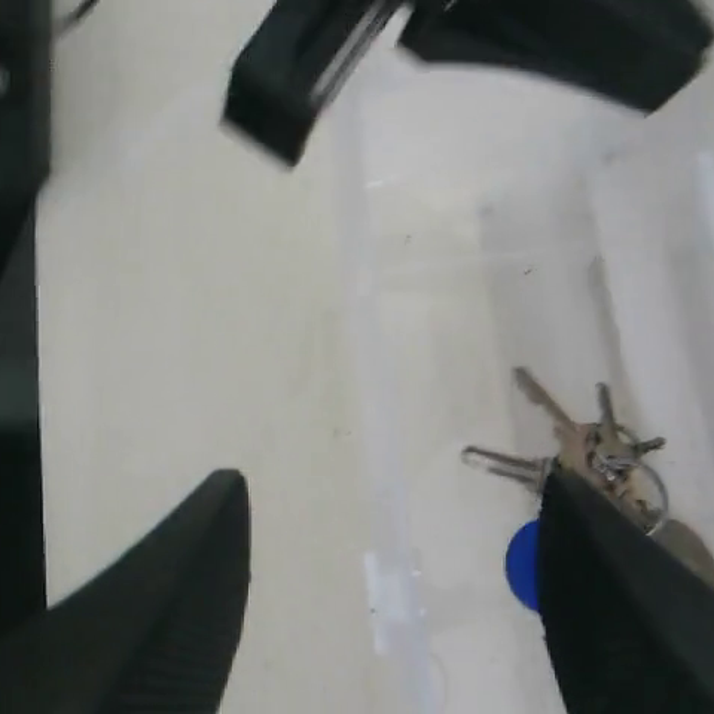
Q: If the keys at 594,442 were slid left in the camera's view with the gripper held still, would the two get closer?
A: yes
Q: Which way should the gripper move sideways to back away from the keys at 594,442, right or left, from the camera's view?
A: left
